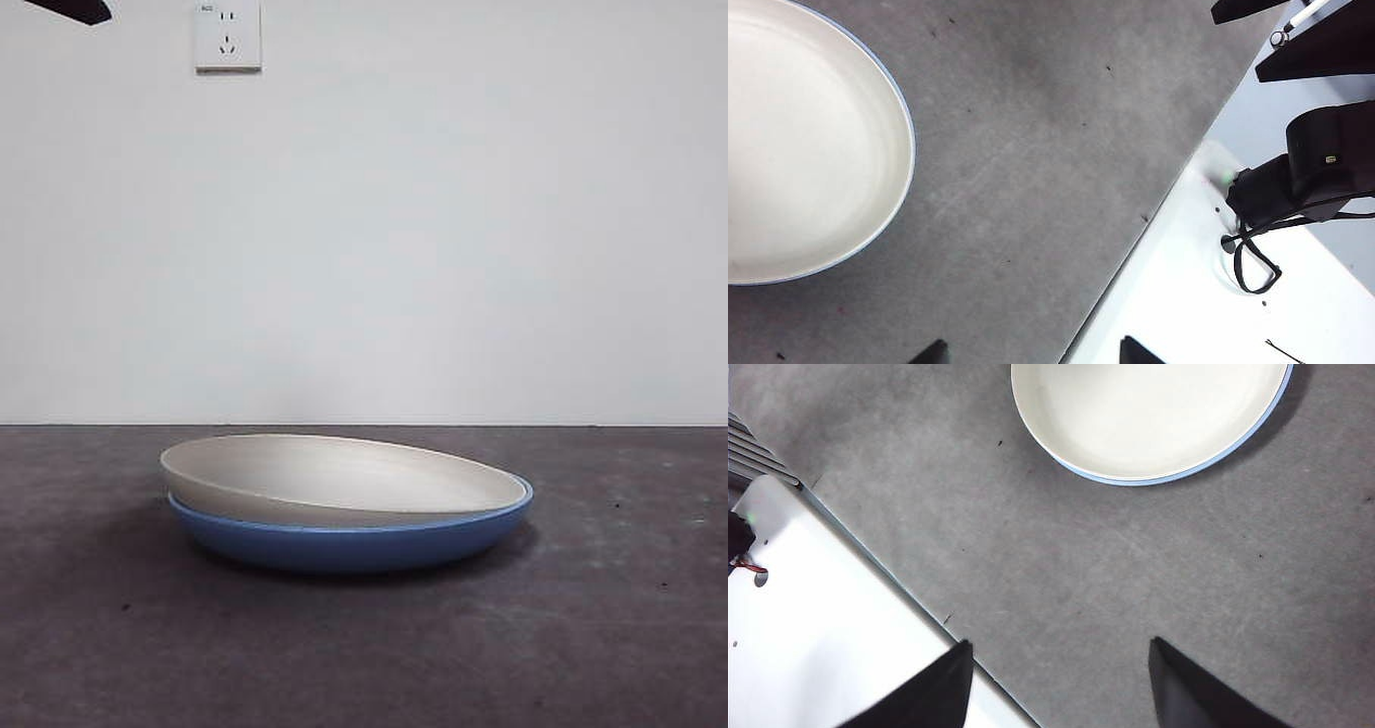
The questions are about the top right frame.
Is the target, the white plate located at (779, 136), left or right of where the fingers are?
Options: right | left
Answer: left
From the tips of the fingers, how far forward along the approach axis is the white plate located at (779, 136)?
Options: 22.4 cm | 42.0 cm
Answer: 22.4 cm
